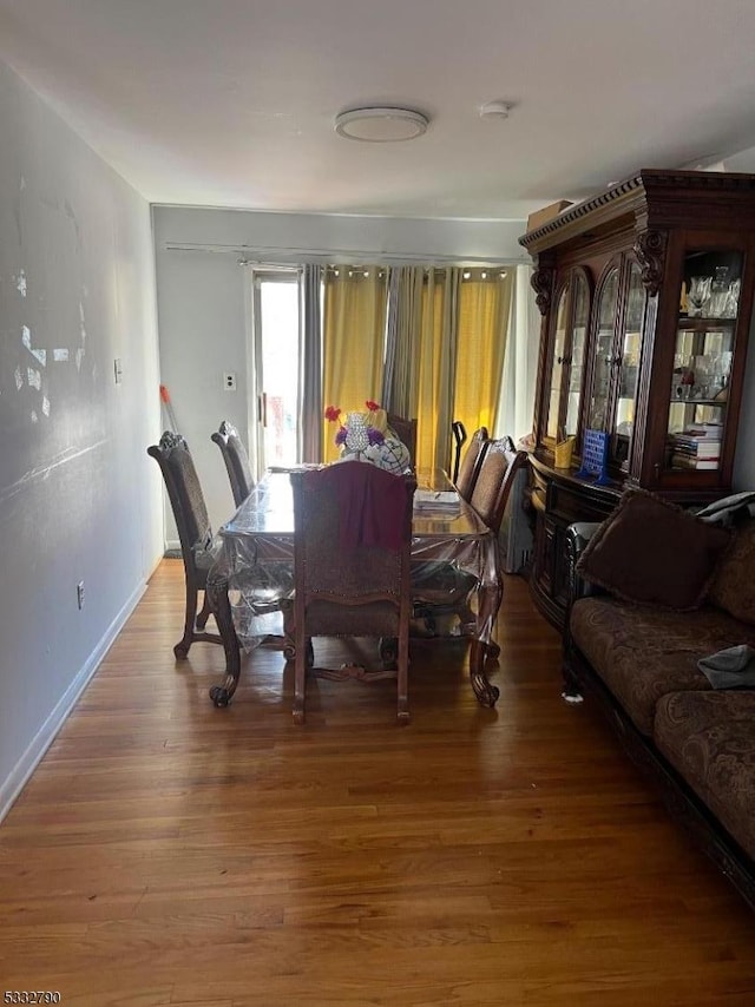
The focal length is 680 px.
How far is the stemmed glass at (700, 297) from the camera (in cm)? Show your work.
Edges: (699, 277), (698, 317)
Actual span ≈ 18.0 cm
Apparent span = sqrt((699 - 698)^2 + (317 - 277)^2) = 40 px
Depth = focal length * actual span / apparent span = 680 * 18.0 / 40 = 306.0 cm
